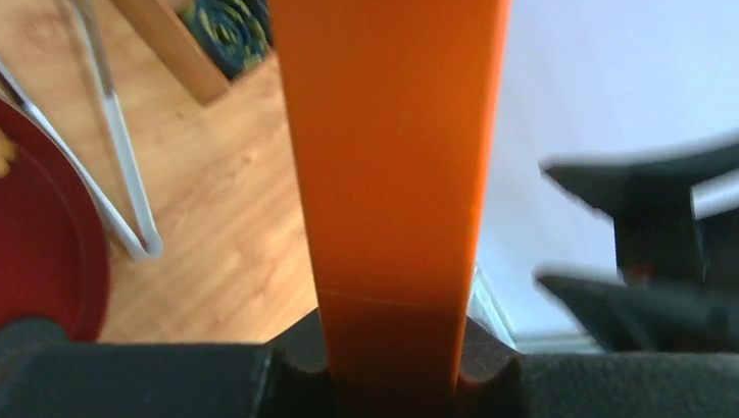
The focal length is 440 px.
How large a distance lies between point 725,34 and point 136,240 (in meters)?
0.70

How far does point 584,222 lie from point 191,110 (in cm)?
64.3

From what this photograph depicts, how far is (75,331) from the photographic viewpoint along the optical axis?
1.123 feet

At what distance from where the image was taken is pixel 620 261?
0.28 m

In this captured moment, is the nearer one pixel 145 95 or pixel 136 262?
pixel 136 262

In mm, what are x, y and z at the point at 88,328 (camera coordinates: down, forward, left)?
(91, 343, 213)

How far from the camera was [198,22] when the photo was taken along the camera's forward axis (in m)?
0.43

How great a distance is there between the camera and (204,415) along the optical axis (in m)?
0.03

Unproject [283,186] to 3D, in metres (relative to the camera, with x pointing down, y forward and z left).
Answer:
(-0.028, 0.545, 0.104)

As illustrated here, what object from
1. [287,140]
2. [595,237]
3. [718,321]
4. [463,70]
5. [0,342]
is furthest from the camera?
[595,237]

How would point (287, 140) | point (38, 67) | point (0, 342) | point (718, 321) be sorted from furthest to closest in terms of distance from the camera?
point (287, 140), point (38, 67), point (0, 342), point (718, 321)

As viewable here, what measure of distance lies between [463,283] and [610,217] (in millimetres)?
274

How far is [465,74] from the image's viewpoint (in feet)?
0.13

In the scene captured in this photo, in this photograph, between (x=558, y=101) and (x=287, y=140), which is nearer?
(x=287, y=140)

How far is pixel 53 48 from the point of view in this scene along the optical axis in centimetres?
38.2

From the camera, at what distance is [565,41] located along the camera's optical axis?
605 millimetres

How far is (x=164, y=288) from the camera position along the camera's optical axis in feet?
1.34

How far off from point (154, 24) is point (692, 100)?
2.178 feet

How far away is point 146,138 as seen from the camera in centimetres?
42.7

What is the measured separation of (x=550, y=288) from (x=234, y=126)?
402mm

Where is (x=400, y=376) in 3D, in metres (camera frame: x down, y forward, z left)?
(0.026, 0.068, -0.005)

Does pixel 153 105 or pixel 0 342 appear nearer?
pixel 0 342

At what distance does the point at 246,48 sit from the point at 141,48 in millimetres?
100
